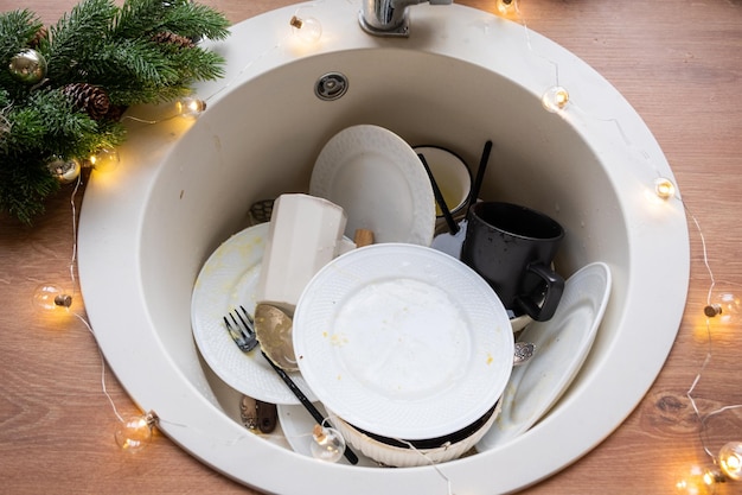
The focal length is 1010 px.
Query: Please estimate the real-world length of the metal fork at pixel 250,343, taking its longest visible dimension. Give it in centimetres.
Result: 19.5 centimeters
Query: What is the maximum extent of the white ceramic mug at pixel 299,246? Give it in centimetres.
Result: 11.5 centimeters
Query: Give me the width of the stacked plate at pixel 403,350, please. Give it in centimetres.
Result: 21.3 centimeters
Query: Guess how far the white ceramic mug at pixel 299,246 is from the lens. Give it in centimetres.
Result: 99.6 centimeters
